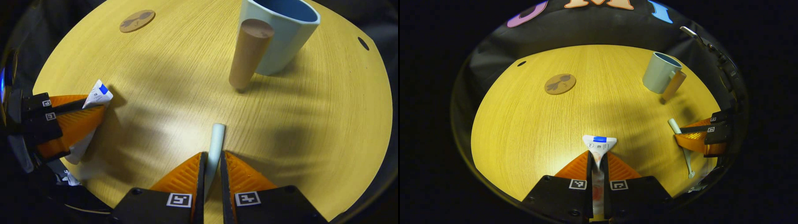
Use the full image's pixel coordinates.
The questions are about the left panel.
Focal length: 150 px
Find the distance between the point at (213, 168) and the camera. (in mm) 136 millimeters or so.
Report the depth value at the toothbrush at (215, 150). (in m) Around 0.139 meters.
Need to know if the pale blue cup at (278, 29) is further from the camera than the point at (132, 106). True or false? false
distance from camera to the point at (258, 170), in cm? I'd estimate 13.5 centimeters.
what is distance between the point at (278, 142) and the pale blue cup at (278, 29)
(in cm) Around 13.1 centimeters, point to point.
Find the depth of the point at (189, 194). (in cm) About 7.6 centimeters.
